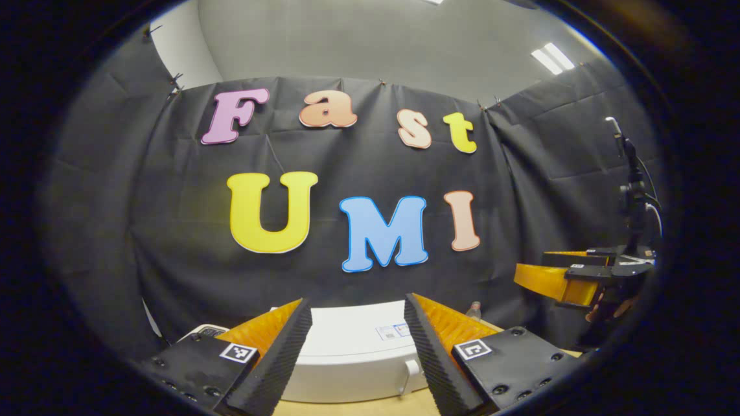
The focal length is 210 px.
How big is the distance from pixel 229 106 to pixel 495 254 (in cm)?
152.8

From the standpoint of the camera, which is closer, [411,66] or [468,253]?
[468,253]

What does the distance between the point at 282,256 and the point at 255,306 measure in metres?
0.247

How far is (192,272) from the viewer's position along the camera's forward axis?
1.708ft

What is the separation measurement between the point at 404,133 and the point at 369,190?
35.8 centimetres

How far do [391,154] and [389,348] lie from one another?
0.801 metres

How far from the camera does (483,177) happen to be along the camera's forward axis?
3.330 ft

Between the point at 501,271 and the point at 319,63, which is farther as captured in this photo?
the point at 319,63

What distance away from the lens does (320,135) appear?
79.2cm

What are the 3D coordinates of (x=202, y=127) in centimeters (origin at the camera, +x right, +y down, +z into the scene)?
(-73.0, -40.9, 62.4)

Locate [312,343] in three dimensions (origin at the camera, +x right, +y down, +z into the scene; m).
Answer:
(-0.123, 0.348, 0.361)

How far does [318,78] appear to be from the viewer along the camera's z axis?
32.58 inches

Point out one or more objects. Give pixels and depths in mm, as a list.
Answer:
- white microwave oven [353, 359]: 304 mm

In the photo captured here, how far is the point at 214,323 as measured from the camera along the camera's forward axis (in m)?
0.508

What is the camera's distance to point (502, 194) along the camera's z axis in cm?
98.5

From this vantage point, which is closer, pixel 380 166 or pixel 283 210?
pixel 283 210

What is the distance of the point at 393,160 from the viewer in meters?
0.868

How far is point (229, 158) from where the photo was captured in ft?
2.165
